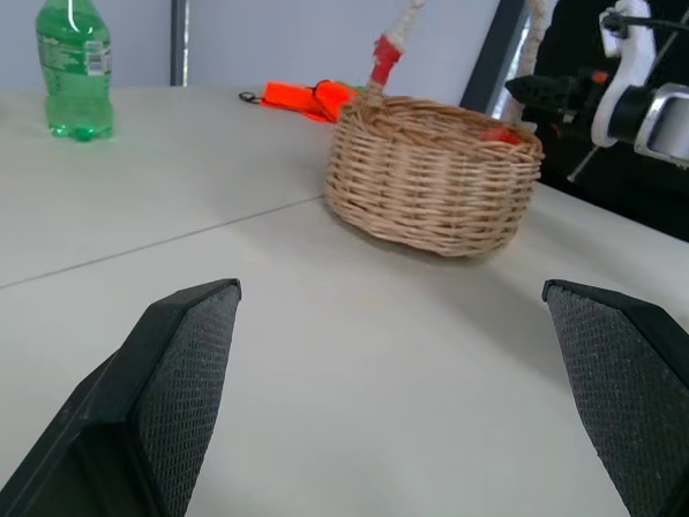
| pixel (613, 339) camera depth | 76 mm. |
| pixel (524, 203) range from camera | 398 mm. |
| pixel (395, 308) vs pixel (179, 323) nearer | Pixel (179, 323). |
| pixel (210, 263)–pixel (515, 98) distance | 327 mm. |
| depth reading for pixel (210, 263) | 317 mm. |
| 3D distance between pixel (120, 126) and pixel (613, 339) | 565 mm. |
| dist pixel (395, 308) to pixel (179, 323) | 254 mm. |
